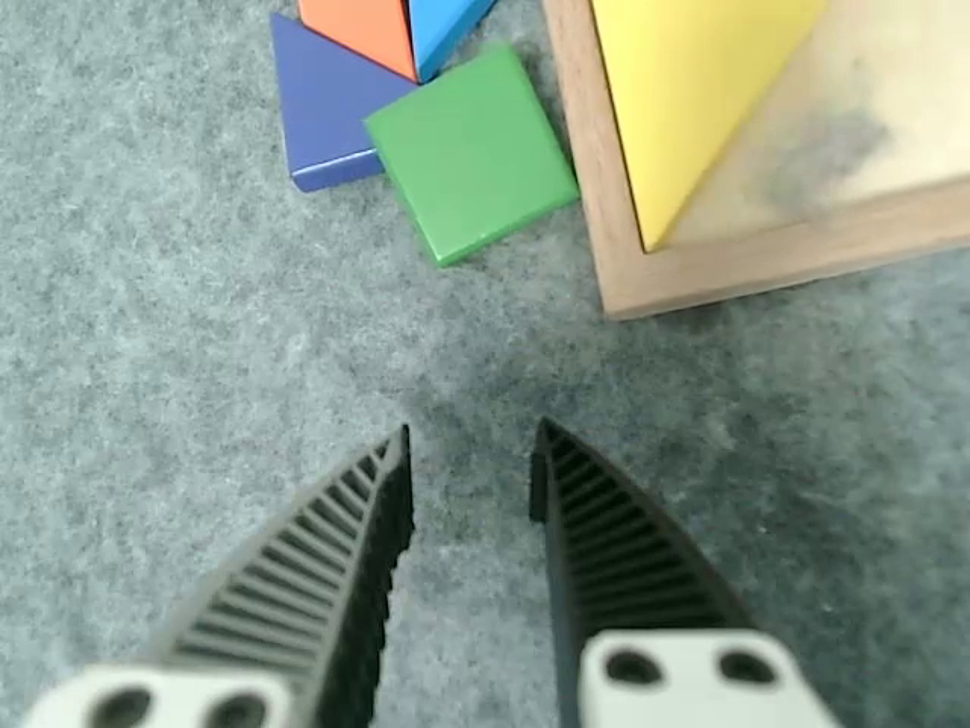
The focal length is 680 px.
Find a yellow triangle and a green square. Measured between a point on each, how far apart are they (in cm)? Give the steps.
Yellow triangle: at (691, 64), depth: about 13.8 cm
Green square: at (470, 152), depth: about 14.3 cm
Gap across the image: about 4.7 cm
Depth gap = 14.3 - 13.8 = 0.5 cm
Distance = sqrt(gap across the image^2 + depth gap^2) = sqrt(4.7^2 + 0.5^2) = 4.7 cm
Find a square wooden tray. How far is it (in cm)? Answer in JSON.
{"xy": [843, 178], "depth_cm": 13.0}
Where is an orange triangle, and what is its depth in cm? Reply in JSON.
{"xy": [369, 26], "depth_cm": 16.2}
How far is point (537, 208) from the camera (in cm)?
14.4
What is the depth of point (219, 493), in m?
0.161
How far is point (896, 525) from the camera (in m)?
0.125
